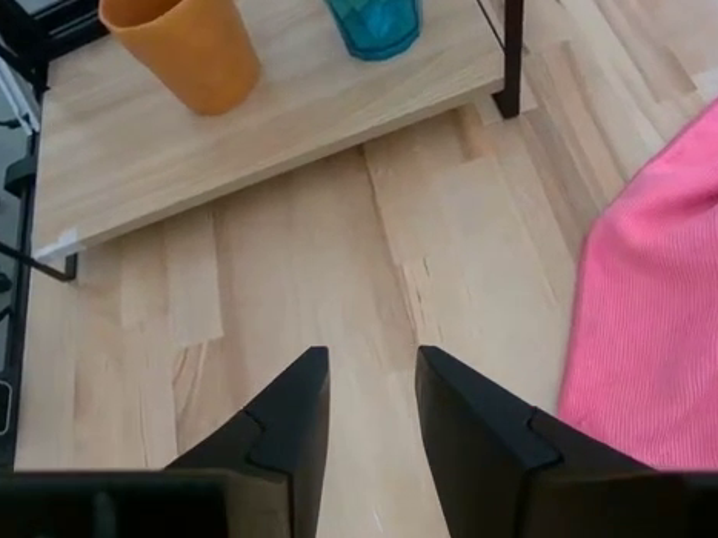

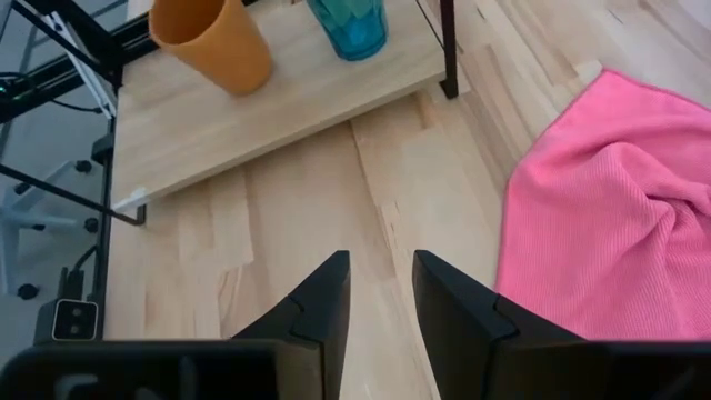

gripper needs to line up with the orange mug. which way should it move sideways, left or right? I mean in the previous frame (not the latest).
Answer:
left
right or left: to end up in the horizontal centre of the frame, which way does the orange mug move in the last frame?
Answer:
right
